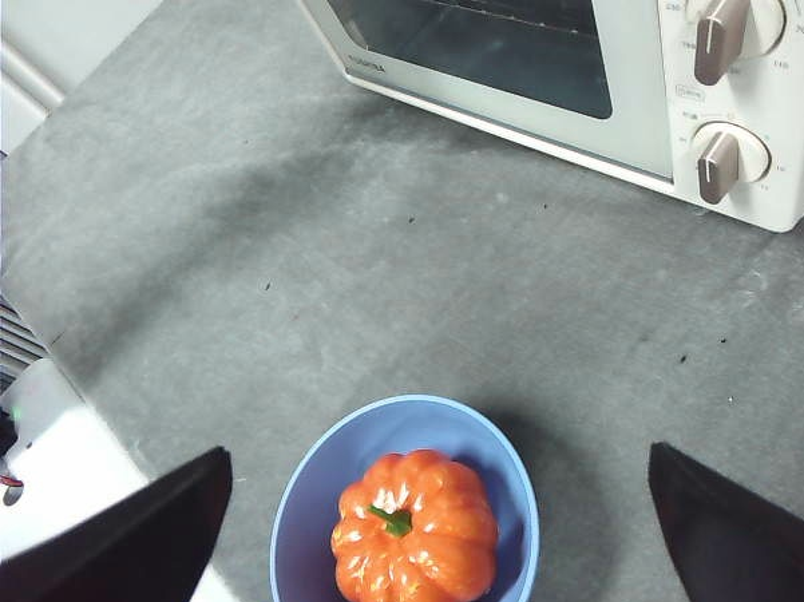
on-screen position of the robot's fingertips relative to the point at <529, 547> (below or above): above
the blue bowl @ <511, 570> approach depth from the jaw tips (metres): 0.128
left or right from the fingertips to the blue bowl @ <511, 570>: right
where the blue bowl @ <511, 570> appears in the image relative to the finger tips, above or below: below
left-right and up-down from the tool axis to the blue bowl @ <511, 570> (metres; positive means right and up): 0.035, -0.150
